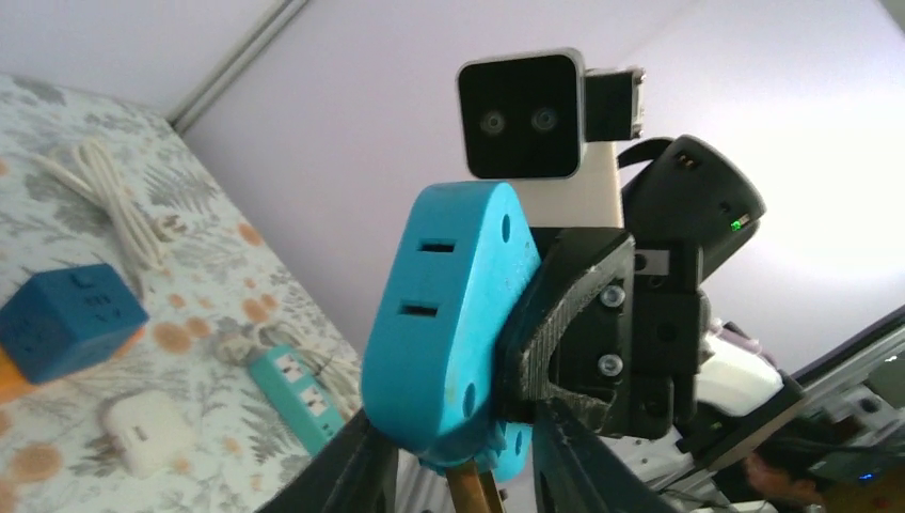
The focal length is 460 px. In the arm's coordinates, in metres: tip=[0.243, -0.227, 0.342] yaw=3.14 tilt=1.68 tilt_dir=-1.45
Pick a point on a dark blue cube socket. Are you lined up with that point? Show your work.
Dark blue cube socket: at (74, 314)
Where the gripper would land if it went straight down: (463, 422)
Offset right in the image: about -0.128 m
Offset up in the image: about 0.207 m
Image right, in the arm's axes = (cos(yaw), sin(yaw)) = (cos(3.14), sin(3.14)) = (-1.000, 0.002)
Image up, in the arm's axes = (-sin(yaw), cos(yaw)) = (-0.002, -1.000)
Move = offset right * image right + offset up * image up = -0.128 * (-1.000, 0.002) + 0.207 * (-0.002, -1.000) = (0.128, -0.207) m
Goal = tip + move = (0.243, -0.227) + (0.128, -0.207) = (0.371, -0.434) m
Length of the move = sqrt(0.128^2 + (-0.207)^2) = 0.243 m
Lined up (within 0.02 m)? 0.243 >= 0.02, so no
